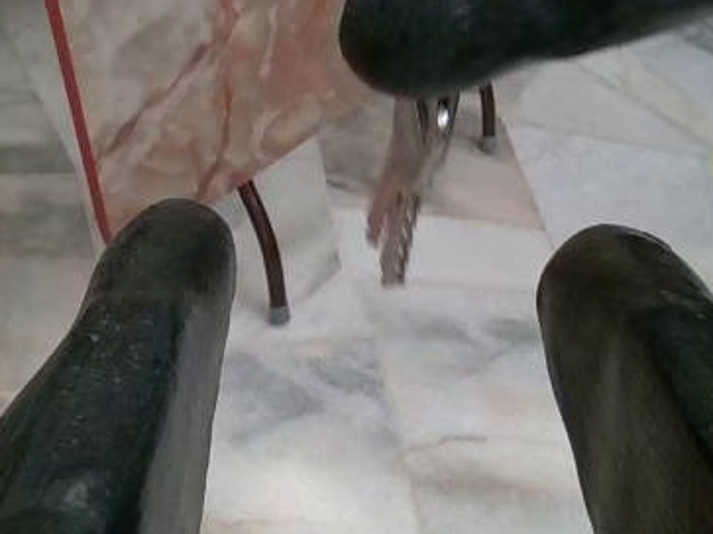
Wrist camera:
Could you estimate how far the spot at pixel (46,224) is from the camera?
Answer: Somewhere near 107.6 centimetres.
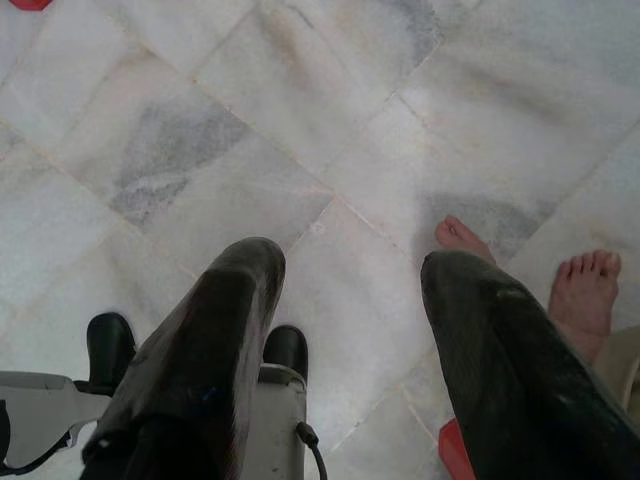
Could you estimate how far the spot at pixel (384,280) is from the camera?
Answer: Somewhere near 66.1 centimetres.
